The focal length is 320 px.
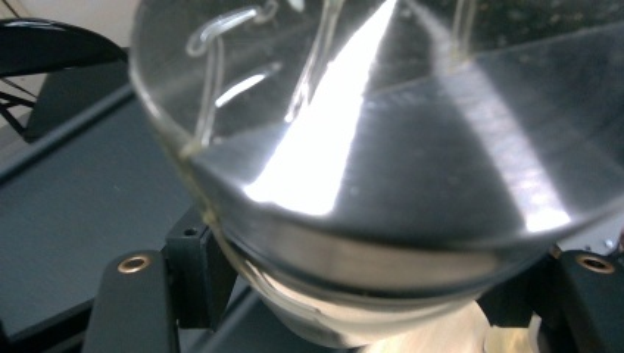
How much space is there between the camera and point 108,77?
1.15 m

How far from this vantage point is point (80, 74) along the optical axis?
115.7 centimetres

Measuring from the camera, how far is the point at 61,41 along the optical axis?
93.8 cm

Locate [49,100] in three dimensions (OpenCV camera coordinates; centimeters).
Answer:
(-90.3, -26.2, 108.7)

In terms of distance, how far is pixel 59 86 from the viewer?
1124mm

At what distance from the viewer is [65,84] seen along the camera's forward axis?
3.708ft

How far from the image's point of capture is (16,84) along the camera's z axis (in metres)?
1.19

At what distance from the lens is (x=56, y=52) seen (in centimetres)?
94.8

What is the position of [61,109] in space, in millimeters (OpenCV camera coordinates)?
(-844, -226, 1065)

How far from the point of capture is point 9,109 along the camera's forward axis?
4.033 ft

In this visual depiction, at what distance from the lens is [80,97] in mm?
1094
